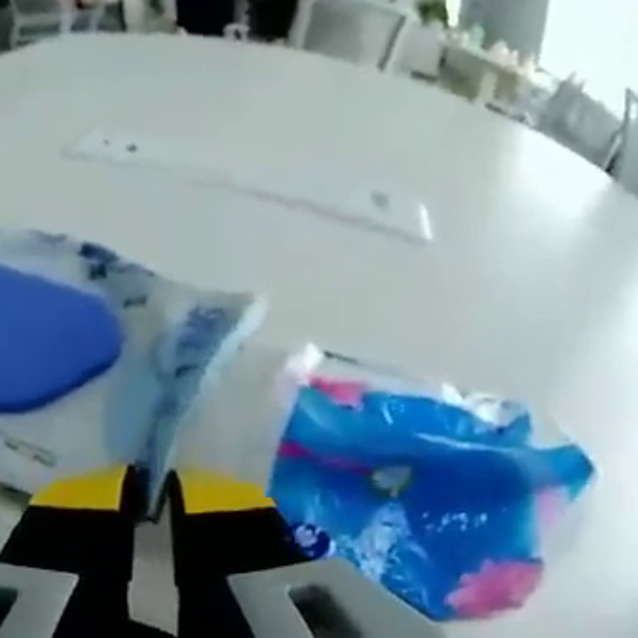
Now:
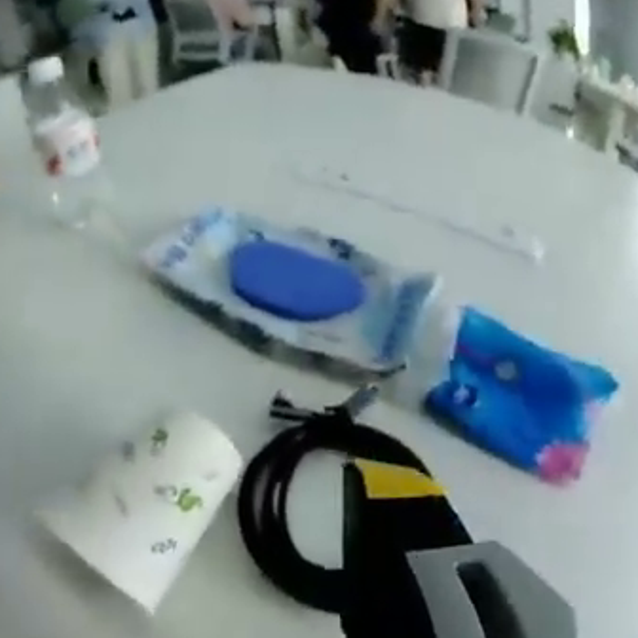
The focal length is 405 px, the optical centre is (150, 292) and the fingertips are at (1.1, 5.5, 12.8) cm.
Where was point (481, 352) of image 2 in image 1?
[343, 461]
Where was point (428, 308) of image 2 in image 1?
[230, 364]
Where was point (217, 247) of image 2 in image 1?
out of view
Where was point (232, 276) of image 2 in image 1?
out of view
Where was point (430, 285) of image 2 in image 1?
[235, 320]
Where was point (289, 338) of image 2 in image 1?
out of view
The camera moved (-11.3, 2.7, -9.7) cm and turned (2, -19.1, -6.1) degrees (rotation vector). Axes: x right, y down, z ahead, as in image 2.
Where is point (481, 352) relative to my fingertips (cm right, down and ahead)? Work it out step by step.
Same point in image 1: (343, 461)
Lens distortion: significant, but it mostly cancels in the depth
With the camera's turn undone = (343, 461) rotated by (-2, 19.1, 6.1) degrees = (527, 558)
Parallax in y = 558 - 352 = 206 px
Pixels from centre = 558 - 292 = 266 px
Depth = (focal length · move down - pixels from centre · move ahead) / parallax = (405 · 2.7 - 266 · (-9.7)) / 206 = (1093.5 - (-2580.2)) / 206 = 3673.7 / 206 = 17.8 cm
Right of the camera ≈ 19.6 cm
Down from the camera ≈ 3.5 cm
From the fingertips = (right, down, depth) - fingertips = (19.6, 3.5, 17.8) - (1.1, 5.5, 12.8) = (18.5, -2.0, 5.0) cm
Between the fingers? no
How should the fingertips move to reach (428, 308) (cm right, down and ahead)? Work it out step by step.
Same point in image 1: (230, 364)
Lens distortion: significant, but it mostly cancels in the depth
With the camera's turn undone = (230, 364) rotated by (-2, 19.1, 6.1) degrees = (377, 407)
Parallax in y = 407 - 308 = 99 px
Pixels from centre = 407 - 292 = 115 px
Depth = (focal length · move down - pixels from centre · move ahead) / parallax = (405 · 2.7 - 115 · (-9.7)) / 99 = (1093.5 - (-1115.5)) / 99 = 2209 / 99 = 22.3 cm
Right of the camera ≈ 18.5 cm
Down from the camera ≈ 1.0 cm
From the fingertips = (right, down, depth) - fingertips = (18.5, 1.0, 22.3) - (1.1, 5.5, 12.8) = (17.4, -4.5, 9.5) cm
Between the fingers? no
